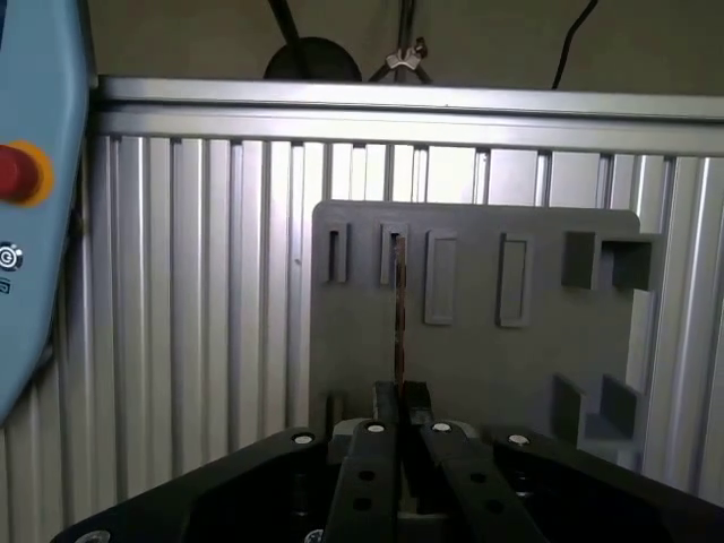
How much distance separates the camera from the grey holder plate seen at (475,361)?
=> 28.9 centimetres
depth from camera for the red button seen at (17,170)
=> 23.5 centimetres
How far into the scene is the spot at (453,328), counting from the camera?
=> 28.7 centimetres
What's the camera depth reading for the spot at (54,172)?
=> 25.0 centimetres
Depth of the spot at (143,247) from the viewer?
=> 29.6 centimetres
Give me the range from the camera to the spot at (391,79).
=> 78.1 centimetres
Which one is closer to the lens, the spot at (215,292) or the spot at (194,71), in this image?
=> the spot at (215,292)
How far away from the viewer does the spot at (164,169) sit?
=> 29.0 centimetres
